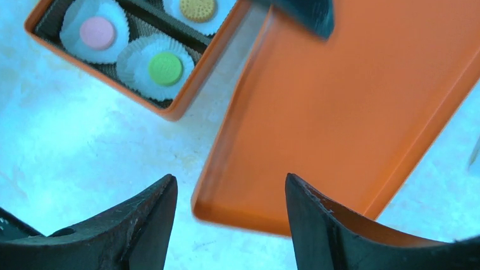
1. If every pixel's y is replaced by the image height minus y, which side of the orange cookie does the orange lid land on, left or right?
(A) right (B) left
A
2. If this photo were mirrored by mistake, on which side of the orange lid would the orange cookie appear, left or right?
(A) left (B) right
B
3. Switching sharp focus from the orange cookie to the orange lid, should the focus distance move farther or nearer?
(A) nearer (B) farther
A
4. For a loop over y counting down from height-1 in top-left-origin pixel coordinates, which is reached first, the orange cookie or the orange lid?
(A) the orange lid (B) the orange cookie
A
